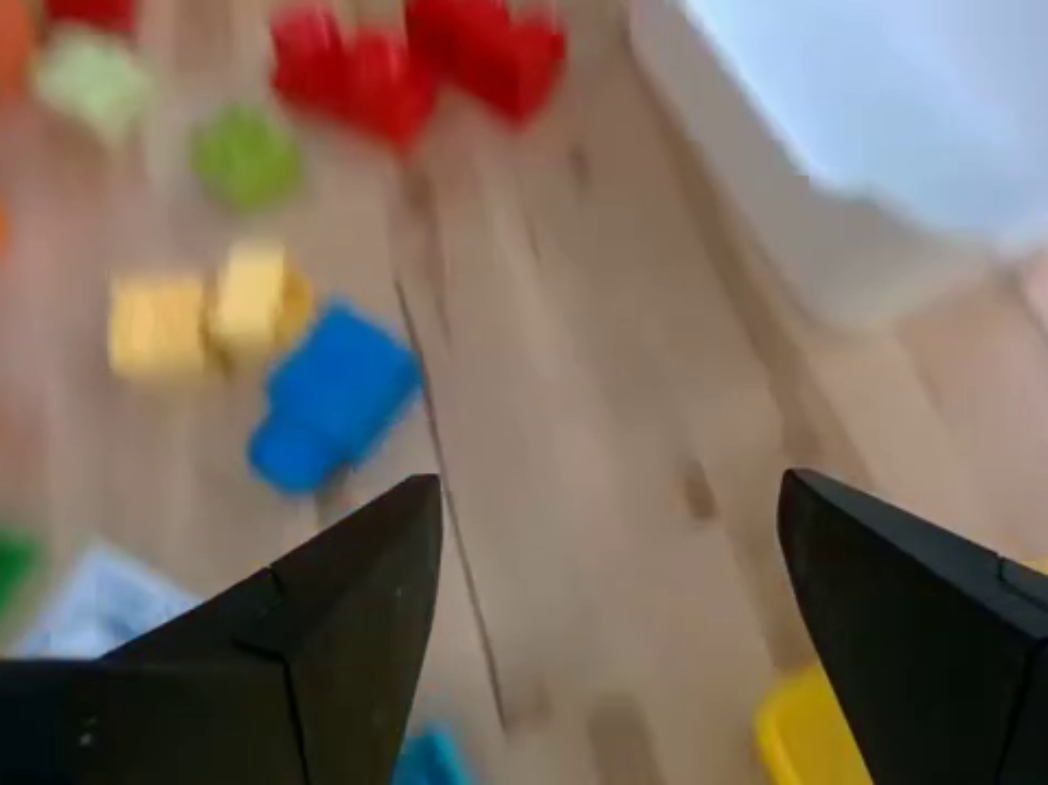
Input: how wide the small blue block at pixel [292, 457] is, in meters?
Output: About 0.026 meters across.
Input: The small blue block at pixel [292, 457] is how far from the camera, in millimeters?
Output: 222 millimeters or so.
